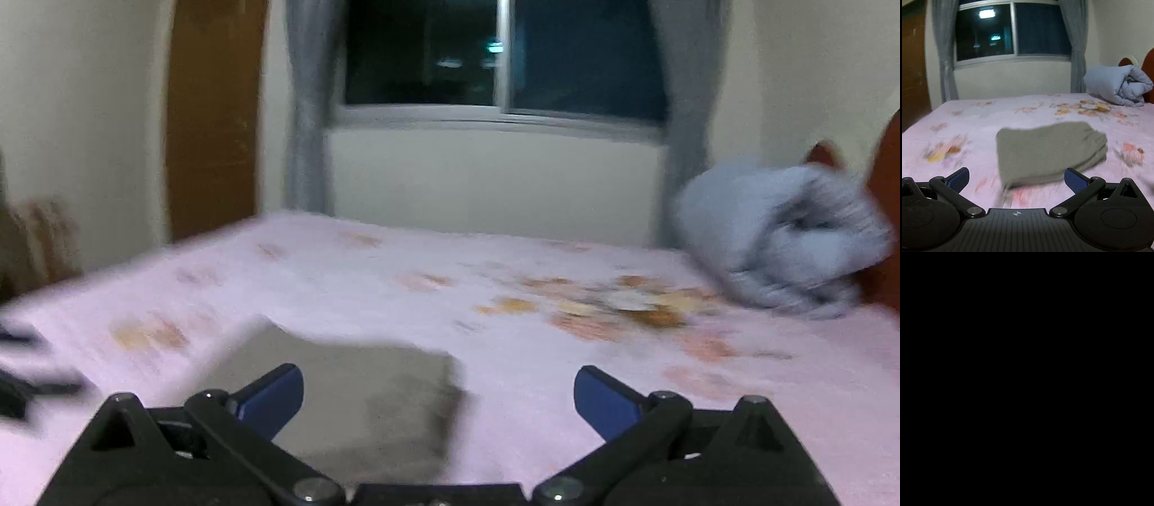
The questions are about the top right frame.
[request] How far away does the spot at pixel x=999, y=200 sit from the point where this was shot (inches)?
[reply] around 10.2 in
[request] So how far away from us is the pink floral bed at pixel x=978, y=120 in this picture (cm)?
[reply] around 75.0 cm
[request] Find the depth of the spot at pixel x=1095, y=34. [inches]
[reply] around 68.0 in
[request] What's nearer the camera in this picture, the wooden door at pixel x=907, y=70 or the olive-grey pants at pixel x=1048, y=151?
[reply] the olive-grey pants
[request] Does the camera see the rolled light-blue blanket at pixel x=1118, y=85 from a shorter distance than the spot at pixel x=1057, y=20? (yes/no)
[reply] yes
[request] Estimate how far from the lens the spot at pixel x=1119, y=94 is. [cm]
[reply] around 96.8 cm
